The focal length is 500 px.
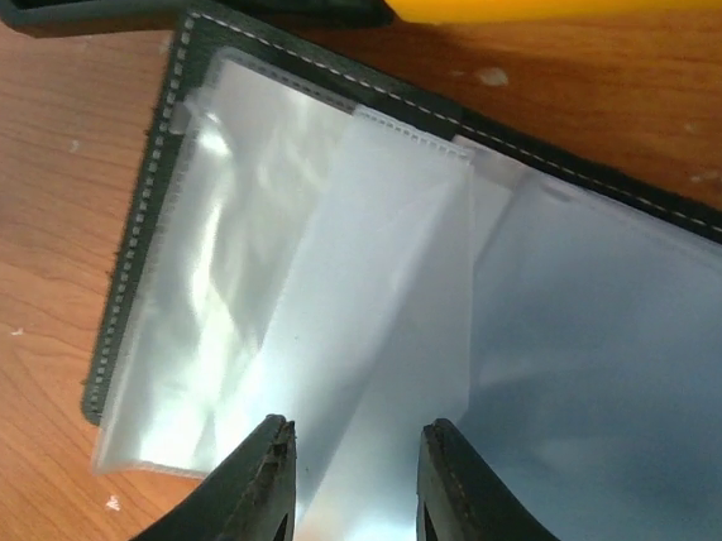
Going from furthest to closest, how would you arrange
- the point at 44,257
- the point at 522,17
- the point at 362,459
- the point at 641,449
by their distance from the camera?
the point at 44,257 → the point at 362,459 → the point at 641,449 → the point at 522,17

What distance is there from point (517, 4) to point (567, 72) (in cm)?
3.2

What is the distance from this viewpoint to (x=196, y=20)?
0.094m

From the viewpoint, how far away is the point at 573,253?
0.318 feet

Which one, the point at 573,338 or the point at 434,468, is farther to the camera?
the point at 573,338

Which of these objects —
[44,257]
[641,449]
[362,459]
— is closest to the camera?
[641,449]

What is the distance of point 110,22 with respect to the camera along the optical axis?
11.6cm

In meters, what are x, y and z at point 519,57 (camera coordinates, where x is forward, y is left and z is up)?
(0.100, -0.032, 0.043)

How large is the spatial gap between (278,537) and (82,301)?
13.2 centimetres

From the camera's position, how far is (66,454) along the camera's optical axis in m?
0.187

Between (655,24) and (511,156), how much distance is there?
0.033m

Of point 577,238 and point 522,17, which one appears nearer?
point 522,17

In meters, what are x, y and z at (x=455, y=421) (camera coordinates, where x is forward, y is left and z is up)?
(0.109, -0.021, -0.033)

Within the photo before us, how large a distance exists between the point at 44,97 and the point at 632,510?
0.728 ft

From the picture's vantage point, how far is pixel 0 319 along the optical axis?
206 mm

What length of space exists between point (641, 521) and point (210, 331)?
0.094 metres

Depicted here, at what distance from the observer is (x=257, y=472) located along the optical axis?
6.7 centimetres

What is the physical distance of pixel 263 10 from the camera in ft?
0.299

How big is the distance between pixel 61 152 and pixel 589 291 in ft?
0.596

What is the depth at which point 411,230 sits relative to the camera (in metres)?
0.102

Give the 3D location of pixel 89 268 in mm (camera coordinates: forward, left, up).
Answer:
(174, 97, 1)

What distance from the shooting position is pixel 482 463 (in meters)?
0.072
